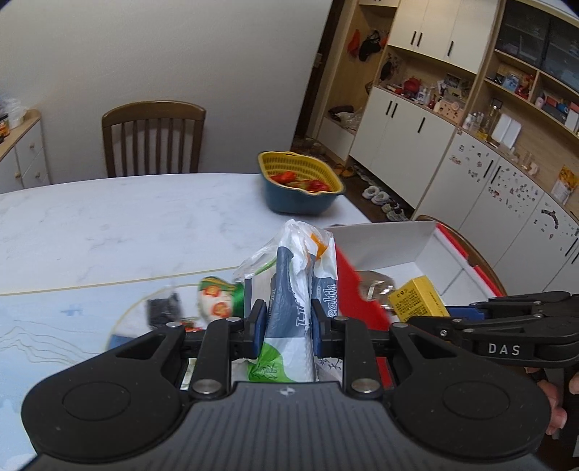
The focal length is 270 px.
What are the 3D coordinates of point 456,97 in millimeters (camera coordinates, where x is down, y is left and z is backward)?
(-1252, -1473, -1767)

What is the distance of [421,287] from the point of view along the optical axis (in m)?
0.202

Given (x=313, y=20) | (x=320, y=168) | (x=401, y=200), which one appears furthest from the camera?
(x=401, y=200)

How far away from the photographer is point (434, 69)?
192.8cm

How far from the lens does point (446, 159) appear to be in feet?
5.791

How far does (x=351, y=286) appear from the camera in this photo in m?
0.317

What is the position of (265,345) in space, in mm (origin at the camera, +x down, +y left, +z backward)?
(45, 9, -112)

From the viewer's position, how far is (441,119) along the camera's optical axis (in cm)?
173.0

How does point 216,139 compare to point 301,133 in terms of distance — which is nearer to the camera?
point 216,139

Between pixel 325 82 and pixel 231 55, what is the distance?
219.3 cm

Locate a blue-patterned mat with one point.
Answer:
[54, 326]

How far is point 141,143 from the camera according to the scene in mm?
1026

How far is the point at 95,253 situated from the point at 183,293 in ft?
0.567

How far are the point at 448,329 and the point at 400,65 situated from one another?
2927 mm

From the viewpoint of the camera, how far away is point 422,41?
162.6cm

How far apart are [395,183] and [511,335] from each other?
2.400 meters

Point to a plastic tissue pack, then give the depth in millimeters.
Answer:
[298, 290], 125 millimeters

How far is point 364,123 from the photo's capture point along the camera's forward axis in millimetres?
2456

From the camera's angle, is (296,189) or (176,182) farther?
(176,182)
